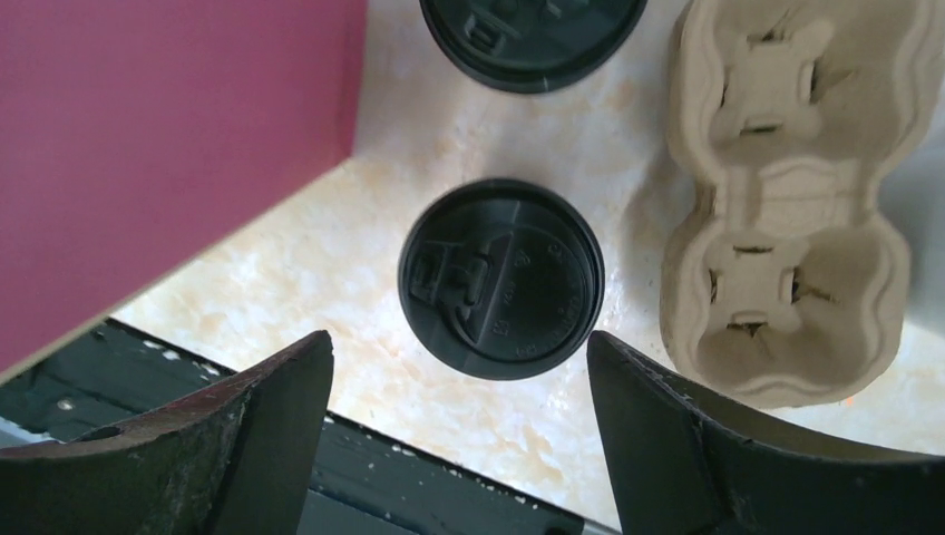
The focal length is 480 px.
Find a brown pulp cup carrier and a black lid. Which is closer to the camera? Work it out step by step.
Brown pulp cup carrier: at (805, 84), depth ≈ 24.5 cm
Black lid: at (500, 278), depth ≈ 20.1 cm
Depths: 20.1 < 24.5
Closer to the camera: black lid
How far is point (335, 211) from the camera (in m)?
0.324
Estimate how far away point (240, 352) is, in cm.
35.7
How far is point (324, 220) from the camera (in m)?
0.326
